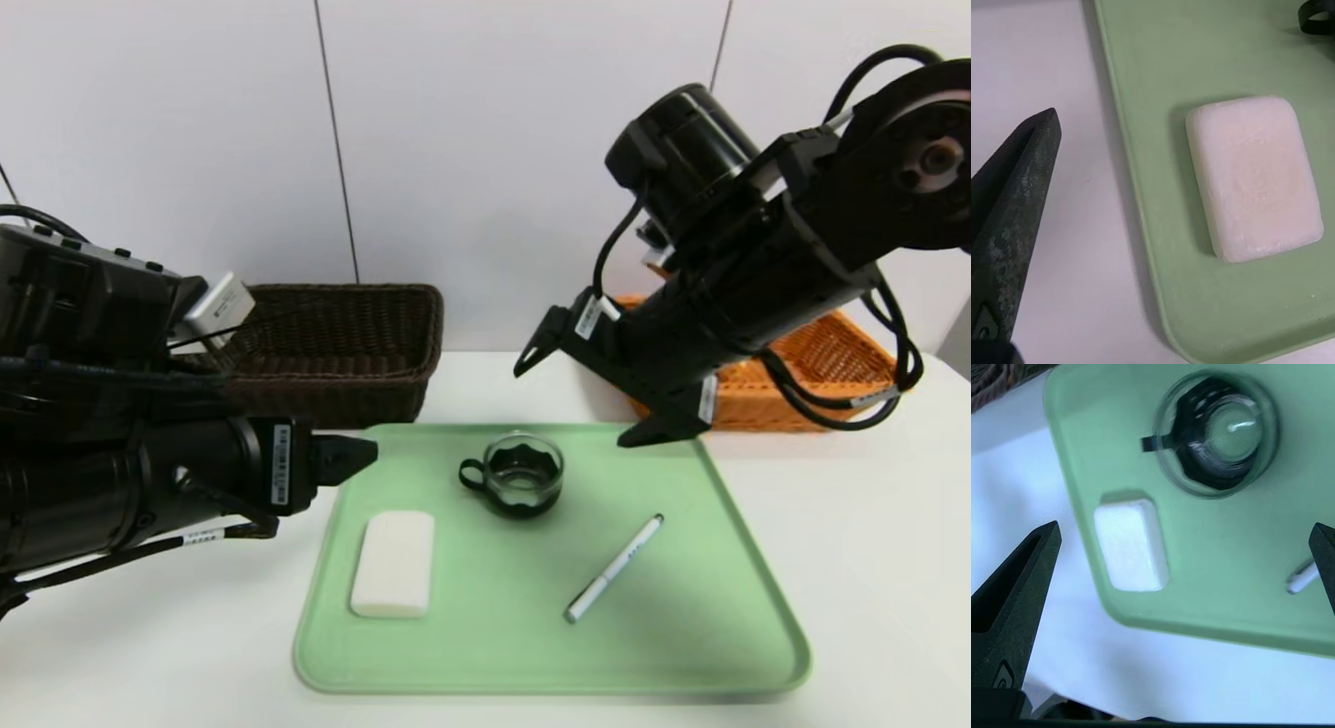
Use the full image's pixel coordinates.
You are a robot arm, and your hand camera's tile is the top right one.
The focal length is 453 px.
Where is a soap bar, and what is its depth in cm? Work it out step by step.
Location: (1254, 177)
Endpoints: (1235, 99), (1273, 254)
Span in the image = sqrt((1273 - 1235)^2 + (254 - 99)^2) = 160 px
Real span ≈ 8.5 cm
Depth = focal length * real span / span in the image = 453 * 8.5 / 160 = 24.1 cm
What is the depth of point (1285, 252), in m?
0.263
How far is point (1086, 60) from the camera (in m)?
0.267
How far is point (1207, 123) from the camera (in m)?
0.243
